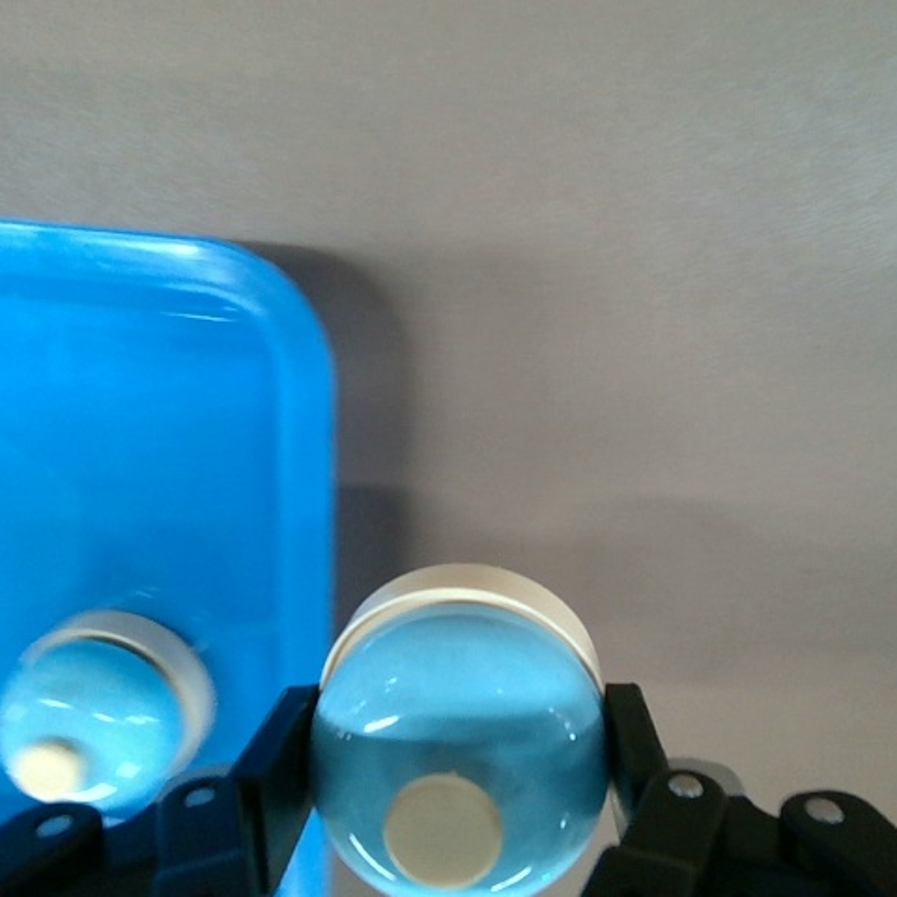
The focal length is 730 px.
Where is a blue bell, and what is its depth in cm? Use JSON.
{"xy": [460, 750], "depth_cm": 11.8}
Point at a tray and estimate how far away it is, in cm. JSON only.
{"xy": [113, 469], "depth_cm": 23.4}
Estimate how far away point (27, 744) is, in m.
0.220
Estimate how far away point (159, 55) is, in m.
0.201
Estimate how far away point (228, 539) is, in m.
0.237
